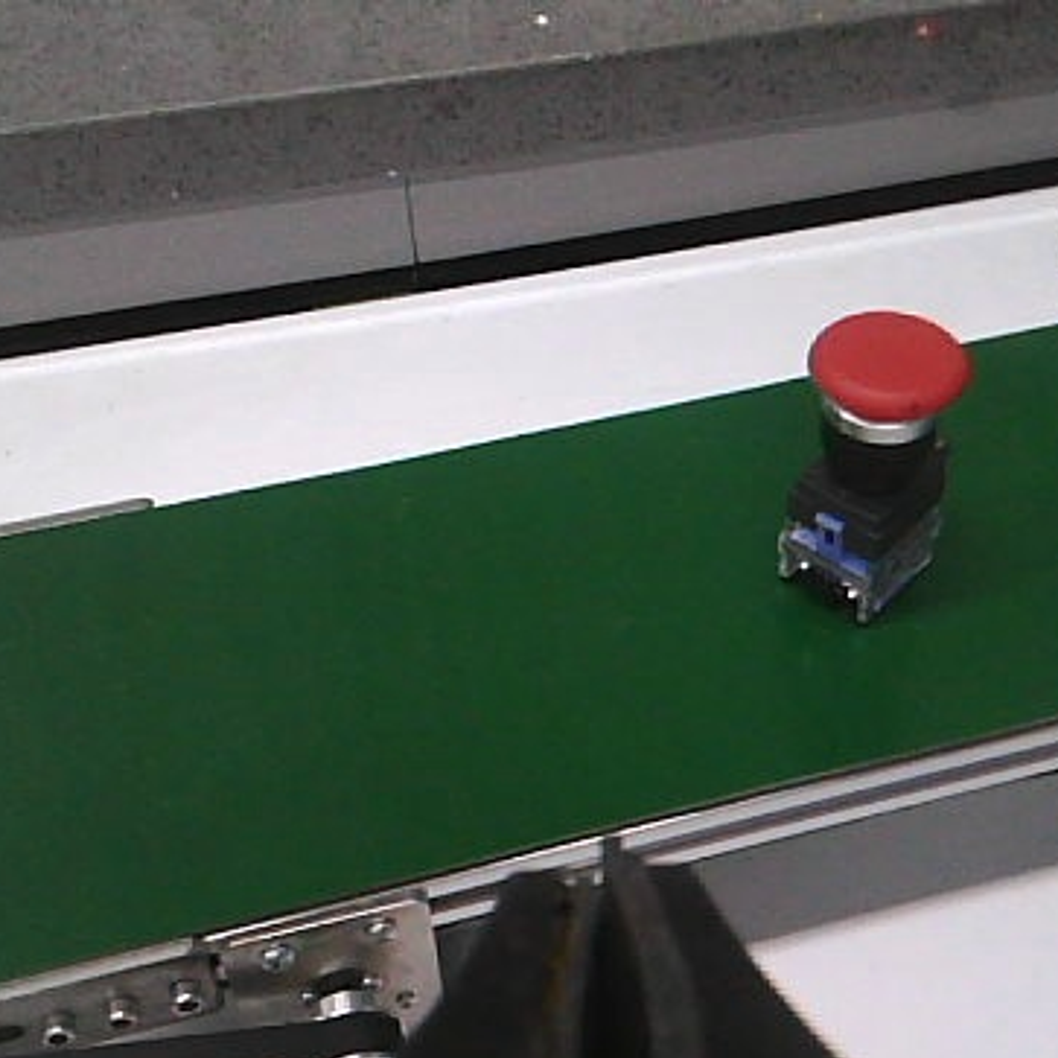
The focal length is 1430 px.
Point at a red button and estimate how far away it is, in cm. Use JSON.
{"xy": [890, 365], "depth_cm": 33.6}
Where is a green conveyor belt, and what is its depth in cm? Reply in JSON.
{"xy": [176, 721], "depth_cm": 37.6}
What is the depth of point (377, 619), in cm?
40.0
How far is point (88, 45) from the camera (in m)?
0.566
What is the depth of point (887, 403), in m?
0.332
